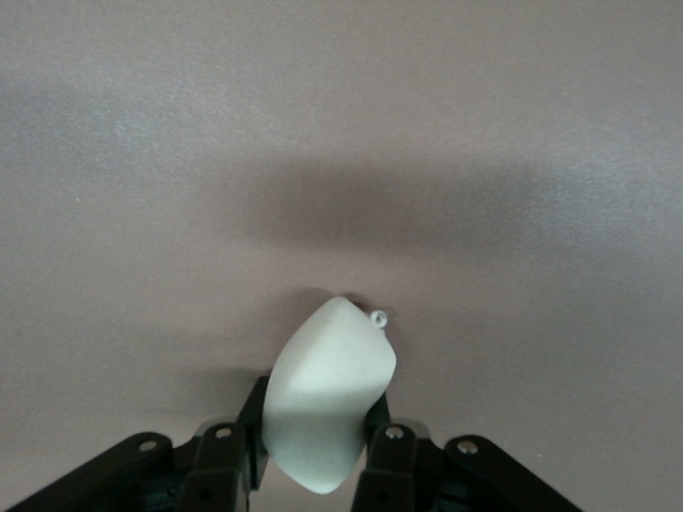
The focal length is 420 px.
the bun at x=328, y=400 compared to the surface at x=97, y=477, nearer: The surface at x=97, y=477.
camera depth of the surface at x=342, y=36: 0.135 metres.
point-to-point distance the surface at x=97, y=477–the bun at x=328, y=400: 0.063 metres.
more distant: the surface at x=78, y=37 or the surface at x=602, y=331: The surface at x=602, y=331.
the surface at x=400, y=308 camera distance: 0.156 metres.
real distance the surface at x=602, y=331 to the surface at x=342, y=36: 0.147 metres.
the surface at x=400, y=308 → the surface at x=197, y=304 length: 0.075 metres.
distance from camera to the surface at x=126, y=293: 0.150 metres.
